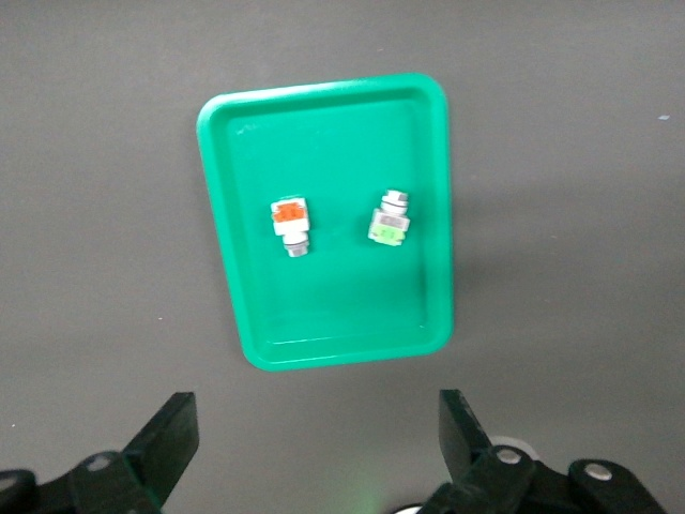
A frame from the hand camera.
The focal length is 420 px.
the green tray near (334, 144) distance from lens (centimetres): 46.9
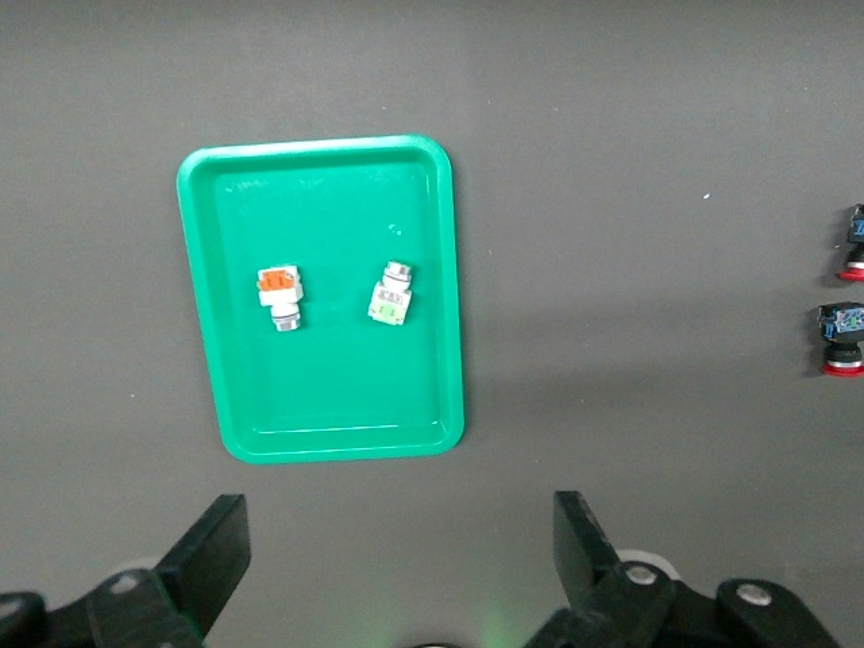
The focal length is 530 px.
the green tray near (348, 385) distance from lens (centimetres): 58.0
